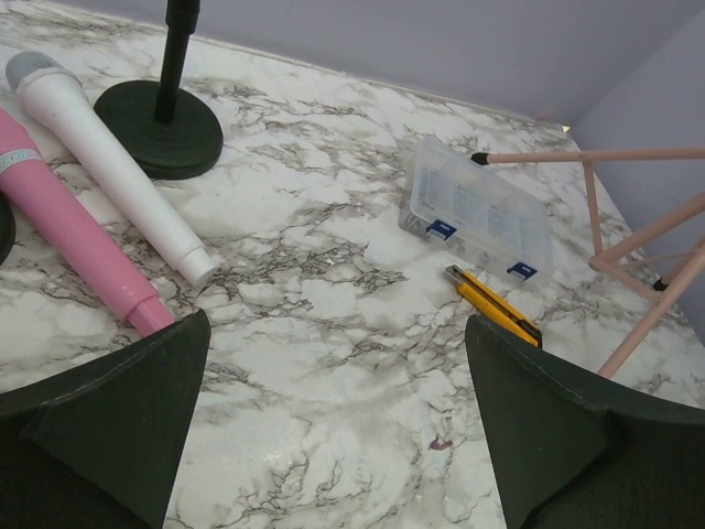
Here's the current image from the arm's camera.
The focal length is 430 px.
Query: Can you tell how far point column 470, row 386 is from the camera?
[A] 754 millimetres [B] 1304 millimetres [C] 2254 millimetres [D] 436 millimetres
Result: [D] 436 millimetres
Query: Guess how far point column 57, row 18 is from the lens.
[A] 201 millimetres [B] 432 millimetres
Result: [B] 432 millimetres
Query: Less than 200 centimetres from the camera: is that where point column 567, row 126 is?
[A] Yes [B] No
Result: [A] Yes
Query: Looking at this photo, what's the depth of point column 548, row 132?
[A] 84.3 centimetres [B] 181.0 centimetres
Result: [A] 84.3 centimetres
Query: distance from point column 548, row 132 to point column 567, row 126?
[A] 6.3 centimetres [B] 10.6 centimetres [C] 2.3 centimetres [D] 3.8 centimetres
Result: [B] 10.6 centimetres
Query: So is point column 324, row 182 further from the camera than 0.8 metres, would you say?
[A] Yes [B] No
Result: [B] No
